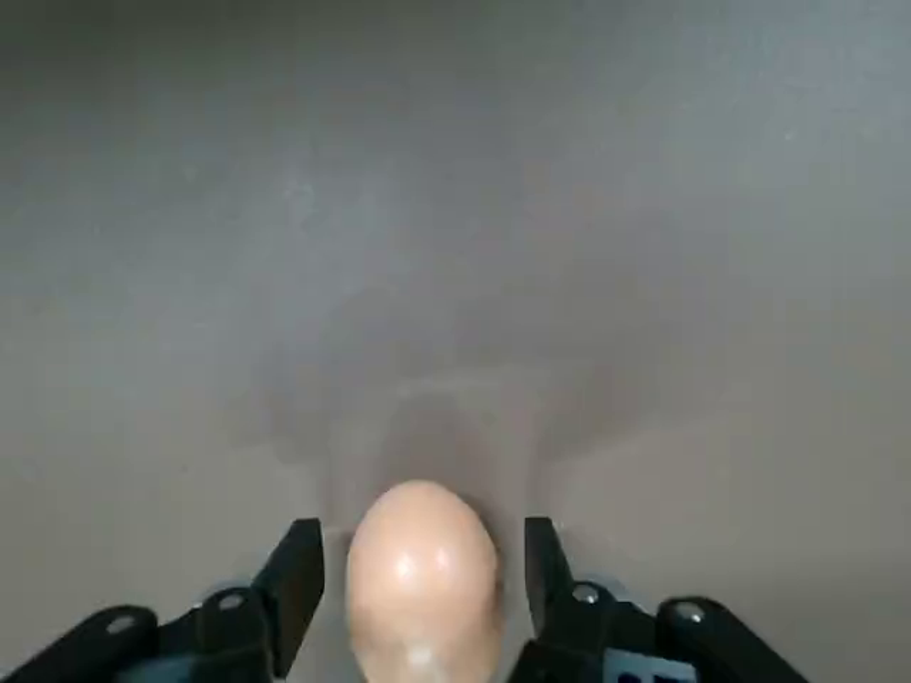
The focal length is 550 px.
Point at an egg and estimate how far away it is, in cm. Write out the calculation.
Location: (422, 598)
Opposite edges: (348, 581), (497, 581)
Span in pixels = 497 - 348 = 149 px
Real span: about 3.8 cm
Distance from the camera = focal length * real span / span in pixels = 550 * 3.8 / 149 = 14.0 cm
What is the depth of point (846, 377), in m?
0.174
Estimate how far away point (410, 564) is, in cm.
13.1
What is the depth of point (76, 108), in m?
0.182
